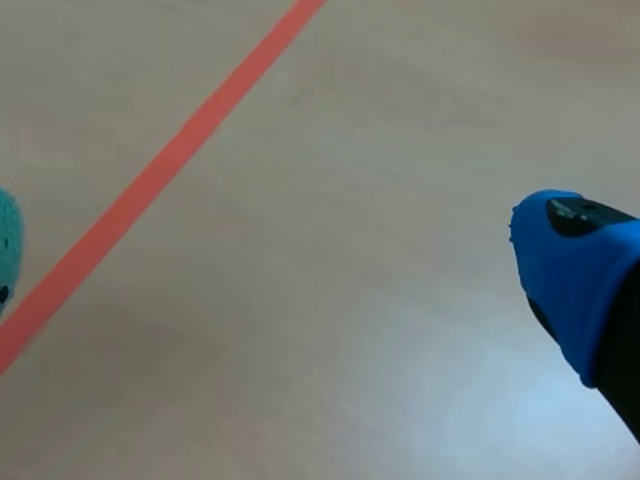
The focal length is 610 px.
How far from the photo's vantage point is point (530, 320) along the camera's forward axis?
1.035 feet

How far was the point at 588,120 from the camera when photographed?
1.283ft

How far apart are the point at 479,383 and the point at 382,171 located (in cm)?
13.9

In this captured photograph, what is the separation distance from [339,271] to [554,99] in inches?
7.86

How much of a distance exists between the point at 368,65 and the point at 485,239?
0.522ft

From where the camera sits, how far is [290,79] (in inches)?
16.36

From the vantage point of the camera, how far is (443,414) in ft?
0.95

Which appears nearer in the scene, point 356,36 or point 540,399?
point 540,399

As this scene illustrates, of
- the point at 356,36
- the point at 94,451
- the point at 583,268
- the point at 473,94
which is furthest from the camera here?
the point at 356,36

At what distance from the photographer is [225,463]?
0.28 metres

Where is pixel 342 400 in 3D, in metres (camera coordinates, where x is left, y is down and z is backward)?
(-0.011, 0.077, -0.295)

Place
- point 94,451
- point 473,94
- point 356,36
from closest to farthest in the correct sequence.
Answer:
1. point 94,451
2. point 473,94
3. point 356,36

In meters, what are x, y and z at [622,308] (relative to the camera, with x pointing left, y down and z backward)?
(-0.044, 0.010, -0.087)

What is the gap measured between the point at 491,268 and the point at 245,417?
0.15 m

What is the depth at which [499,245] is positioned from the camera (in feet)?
1.12

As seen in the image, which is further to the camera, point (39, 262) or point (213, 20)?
point (213, 20)

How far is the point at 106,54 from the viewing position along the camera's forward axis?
1.419 feet

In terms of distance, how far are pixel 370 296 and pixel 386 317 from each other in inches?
0.59

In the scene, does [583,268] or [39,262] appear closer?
[583,268]

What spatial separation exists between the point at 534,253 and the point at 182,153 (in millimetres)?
309

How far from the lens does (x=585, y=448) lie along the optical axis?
281mm

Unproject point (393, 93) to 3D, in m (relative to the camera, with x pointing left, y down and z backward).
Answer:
(-0.050, -0.101, -0.407)

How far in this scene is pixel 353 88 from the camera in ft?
1.34
